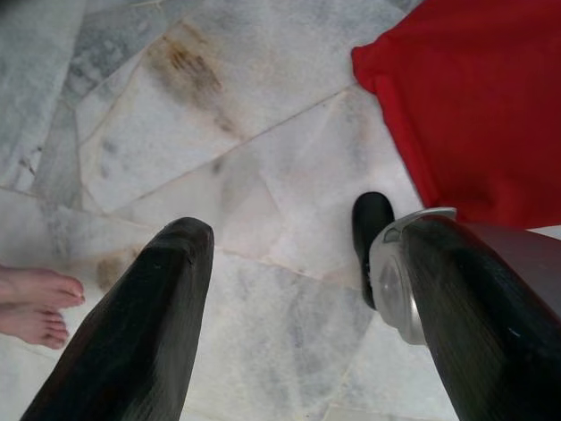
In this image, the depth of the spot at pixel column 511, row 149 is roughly 424 mm.
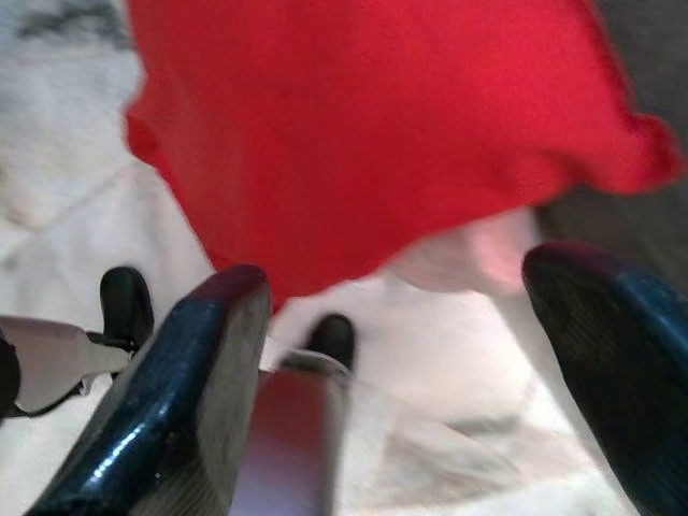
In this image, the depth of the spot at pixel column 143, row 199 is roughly 681 mm.
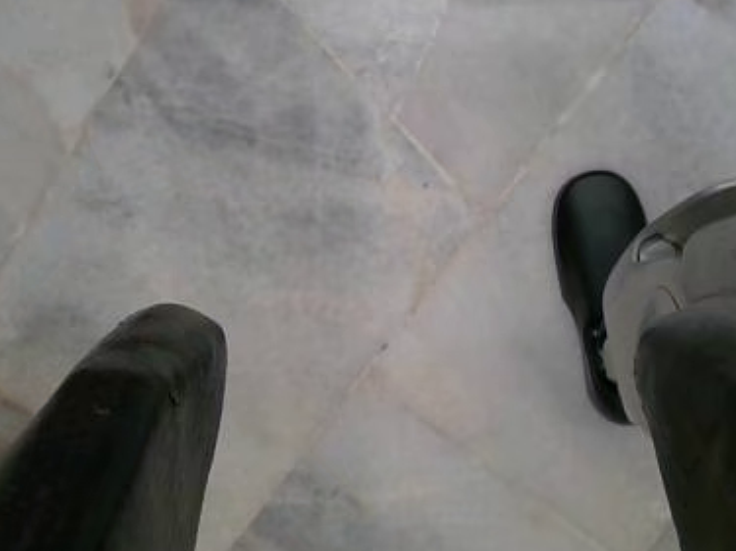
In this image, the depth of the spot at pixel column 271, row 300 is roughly 673 mm.
